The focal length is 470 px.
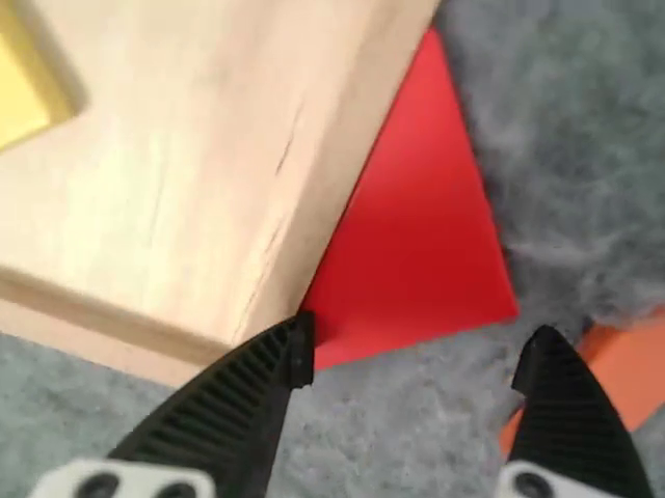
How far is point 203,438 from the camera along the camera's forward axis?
0.273 feet

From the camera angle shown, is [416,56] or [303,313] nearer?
[416,56]

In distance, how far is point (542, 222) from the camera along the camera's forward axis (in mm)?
113

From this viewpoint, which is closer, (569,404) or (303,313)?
(569,404)

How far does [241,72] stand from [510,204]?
68 mm

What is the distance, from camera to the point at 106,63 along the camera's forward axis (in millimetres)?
101

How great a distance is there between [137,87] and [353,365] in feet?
0.292

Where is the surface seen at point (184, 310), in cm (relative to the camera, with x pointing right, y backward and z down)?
(-4.2, -12.5, 1.6)

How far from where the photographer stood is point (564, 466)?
0.253 ft

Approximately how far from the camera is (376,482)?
5.98 inches

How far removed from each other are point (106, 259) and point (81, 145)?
0.029 metres

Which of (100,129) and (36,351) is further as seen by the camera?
(36,351)

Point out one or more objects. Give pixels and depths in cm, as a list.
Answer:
- red triangle (416,239): 11.4 cm

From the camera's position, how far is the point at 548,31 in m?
0.097

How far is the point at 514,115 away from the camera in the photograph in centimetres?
10.3

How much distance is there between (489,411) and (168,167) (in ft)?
0.363

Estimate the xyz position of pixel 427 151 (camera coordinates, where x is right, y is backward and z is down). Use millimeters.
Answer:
(19, -106, -22)

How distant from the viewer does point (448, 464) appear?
0.147 meters
